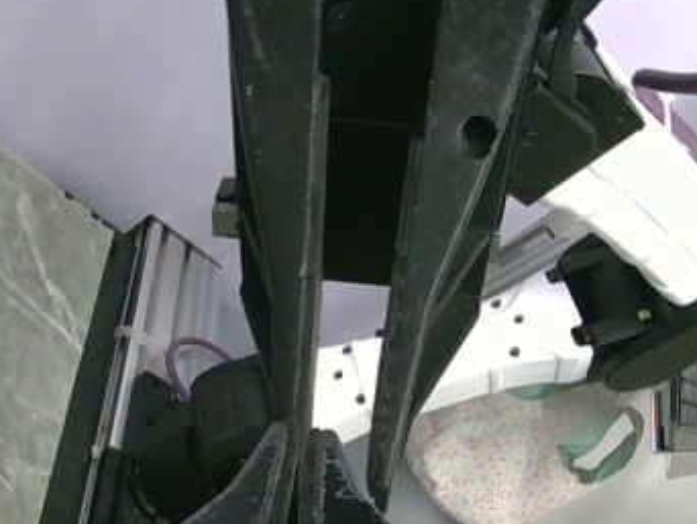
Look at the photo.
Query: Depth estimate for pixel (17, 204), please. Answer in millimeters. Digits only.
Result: 644
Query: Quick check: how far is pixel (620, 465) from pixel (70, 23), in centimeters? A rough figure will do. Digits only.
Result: 76
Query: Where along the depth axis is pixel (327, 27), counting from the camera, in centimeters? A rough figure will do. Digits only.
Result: 18
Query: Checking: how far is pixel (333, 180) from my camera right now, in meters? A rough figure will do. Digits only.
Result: 0.20
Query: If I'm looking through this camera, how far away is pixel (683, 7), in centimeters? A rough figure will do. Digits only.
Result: 69
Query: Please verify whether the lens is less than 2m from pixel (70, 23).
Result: Yes.
